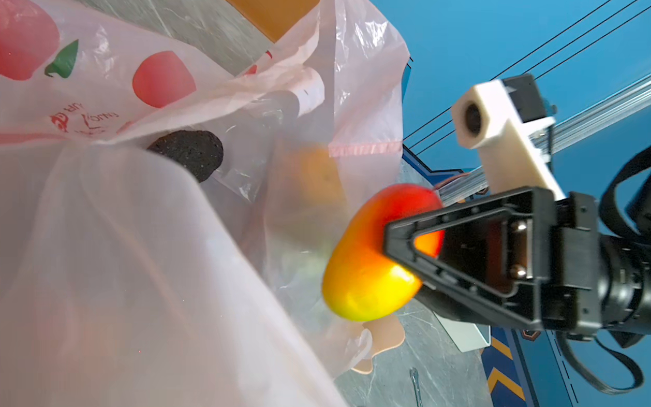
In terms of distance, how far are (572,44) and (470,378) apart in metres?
0.681

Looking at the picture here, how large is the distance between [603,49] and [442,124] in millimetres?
352

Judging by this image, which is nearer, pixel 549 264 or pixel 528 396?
pixel 549 264

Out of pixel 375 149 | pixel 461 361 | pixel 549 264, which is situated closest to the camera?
pixel 549 264

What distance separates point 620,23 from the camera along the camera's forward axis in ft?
2.187

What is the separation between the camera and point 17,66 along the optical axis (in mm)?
239

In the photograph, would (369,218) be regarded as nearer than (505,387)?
Yes

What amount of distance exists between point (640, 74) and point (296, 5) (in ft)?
2.548

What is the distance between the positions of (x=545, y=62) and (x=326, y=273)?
79.0 centimetres

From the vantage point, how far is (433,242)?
7.11 inches

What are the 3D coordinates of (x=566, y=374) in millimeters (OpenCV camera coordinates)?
(525, 346, 689)

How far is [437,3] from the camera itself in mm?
635

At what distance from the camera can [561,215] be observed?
0.167m

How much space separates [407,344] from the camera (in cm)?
56.5

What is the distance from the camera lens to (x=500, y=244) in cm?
17.0

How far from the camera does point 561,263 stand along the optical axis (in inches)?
6.13

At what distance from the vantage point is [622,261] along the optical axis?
18.7cm

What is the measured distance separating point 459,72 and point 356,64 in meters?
0.596

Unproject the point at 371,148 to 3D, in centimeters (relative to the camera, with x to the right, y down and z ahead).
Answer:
(3.3, -3.5, 24.4)

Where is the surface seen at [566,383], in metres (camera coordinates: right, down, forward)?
(0.520, 0.363, 0.682)

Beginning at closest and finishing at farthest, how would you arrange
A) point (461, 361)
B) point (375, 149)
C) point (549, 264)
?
point (549, 264), point (375, 149), point (461, 361)

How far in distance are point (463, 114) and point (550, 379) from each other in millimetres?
755

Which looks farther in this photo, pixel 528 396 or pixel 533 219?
pixel 528 396
